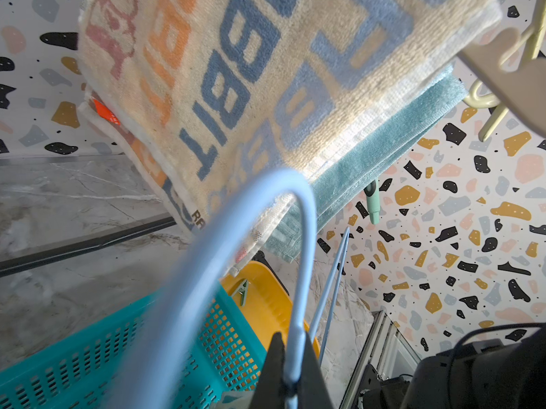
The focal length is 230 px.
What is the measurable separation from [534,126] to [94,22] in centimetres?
33.5

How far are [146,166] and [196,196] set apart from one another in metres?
0.081

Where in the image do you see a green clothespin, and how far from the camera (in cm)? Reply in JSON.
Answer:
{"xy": [241, 291], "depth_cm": 48.8}

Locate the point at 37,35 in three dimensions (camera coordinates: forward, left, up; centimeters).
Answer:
(35.0, 32.3, 21.9)

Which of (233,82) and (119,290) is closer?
(233,82)

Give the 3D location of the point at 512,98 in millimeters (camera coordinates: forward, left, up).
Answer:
(89, -98, 41)

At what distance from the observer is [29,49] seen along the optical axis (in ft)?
1.167

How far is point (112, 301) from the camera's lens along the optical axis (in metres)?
0.385

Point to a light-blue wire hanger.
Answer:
(304, 248)

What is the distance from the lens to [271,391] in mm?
63

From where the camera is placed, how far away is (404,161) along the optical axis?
2.065 ft

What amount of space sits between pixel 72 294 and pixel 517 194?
0.904 meters

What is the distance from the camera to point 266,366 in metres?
0.074

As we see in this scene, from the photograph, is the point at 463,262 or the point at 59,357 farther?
the point at 463,262

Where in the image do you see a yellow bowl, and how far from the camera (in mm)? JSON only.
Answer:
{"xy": [269, 295], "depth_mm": 512}

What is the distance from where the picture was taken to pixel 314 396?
0.060m

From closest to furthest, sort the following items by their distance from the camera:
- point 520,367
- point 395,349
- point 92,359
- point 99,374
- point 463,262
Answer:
point 520,367 → point 92,359 → point 99,374 → point 463,262 → point 395,349

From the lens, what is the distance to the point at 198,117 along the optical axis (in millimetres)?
218

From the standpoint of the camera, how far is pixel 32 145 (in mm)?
452

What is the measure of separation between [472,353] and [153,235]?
51.3 cm
